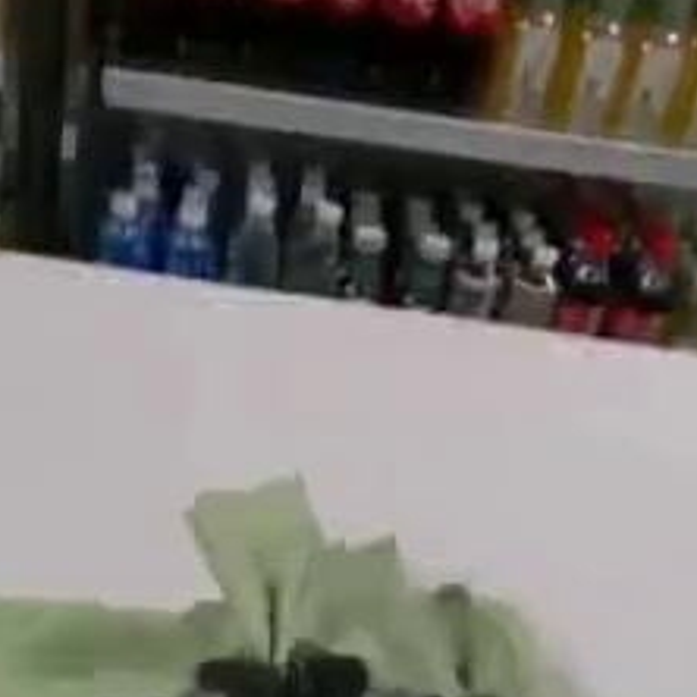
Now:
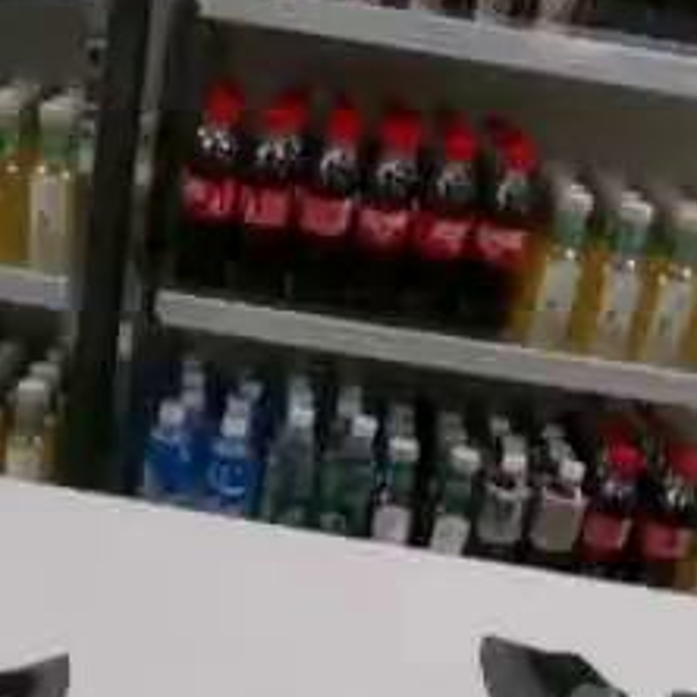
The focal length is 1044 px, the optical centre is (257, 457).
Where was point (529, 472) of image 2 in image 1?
[499, 259]
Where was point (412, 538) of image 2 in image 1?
hidden
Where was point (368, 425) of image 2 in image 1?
[334, 213]
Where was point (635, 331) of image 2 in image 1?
[616, 103]
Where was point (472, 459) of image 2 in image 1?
[442, 247]
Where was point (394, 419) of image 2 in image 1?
[359, 206]
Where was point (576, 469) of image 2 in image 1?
[548, 255]
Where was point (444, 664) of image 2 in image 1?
[430, 421]
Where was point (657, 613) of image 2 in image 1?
[653, 371]
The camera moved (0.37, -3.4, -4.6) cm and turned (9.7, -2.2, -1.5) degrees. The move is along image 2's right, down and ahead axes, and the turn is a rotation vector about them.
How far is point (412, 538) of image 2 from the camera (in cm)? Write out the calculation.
In image 1: hidden, so can't triangulate
Estimated depth ~ 138.1 cm
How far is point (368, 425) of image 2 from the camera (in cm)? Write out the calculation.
In image 1: (334, 213)
Lens distortion: small
With the camera's turn undone = (334, 213) rotated by (-9.7, 2.2, 1.5) degrees = (376, 396)
Shift in y = 396 - 425 = -29 px
Pixels from centre = 396 - 457 = -61 px
Depth = (focal length * move down - pixels from centre * move ahead) / shift = (1044 * (-3.4) - (-61) * (-4.6)) / (-29) = (-3549.6 - 280.6) / (-29) = -3830.2 / (-29) = 132.1 cm
